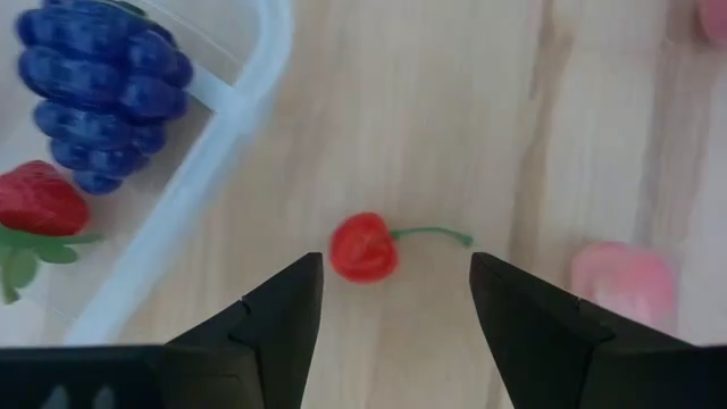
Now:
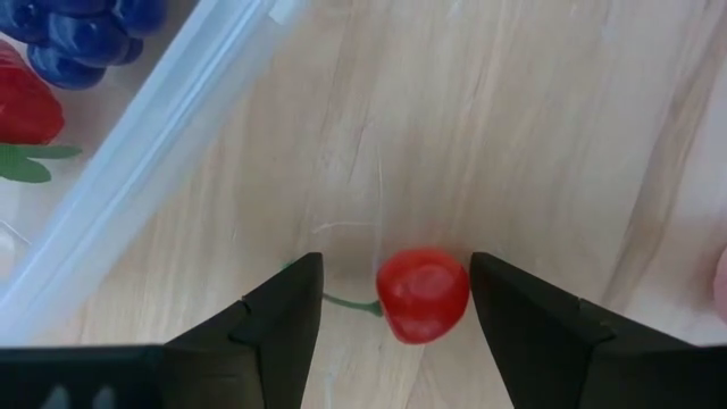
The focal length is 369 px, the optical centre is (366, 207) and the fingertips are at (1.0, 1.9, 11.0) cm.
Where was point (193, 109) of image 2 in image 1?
[200, 198]
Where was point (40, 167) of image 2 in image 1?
[71, 251]
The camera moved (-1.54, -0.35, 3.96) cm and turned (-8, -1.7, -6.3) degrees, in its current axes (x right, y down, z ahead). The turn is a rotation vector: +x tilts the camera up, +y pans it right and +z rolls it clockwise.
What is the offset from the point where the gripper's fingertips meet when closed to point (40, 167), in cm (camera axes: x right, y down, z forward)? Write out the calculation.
Same point in image 1: (71, 251)
Lens distortion: small
Corrected for the turn = (71, 251) rotated by (8, 1.7, 6.3) degrees = (89, 168)
Shift in x = 89 - 40 = 49 px
Pixels from centre = 89 - 366 = -277 px
Depth = (focal length * move right - pixels from centre * move ahead) / shift = (369 * (-1.54) - (-277) * 3.96) / 49 = (-568.26 - (-1096.92)) / 49 = 528.66 / 49 = 10.8 cm
Right of the camera: about -9.7 cm
Down from the camera: about -1.2 cm
Offset = (right, down, depth) - fingertips = (-9.7, -1.2, 10.8) - (1.0, 1.9, 11.0) = (-10.7, -3.1, -0.2) cm
Between the fingers? no
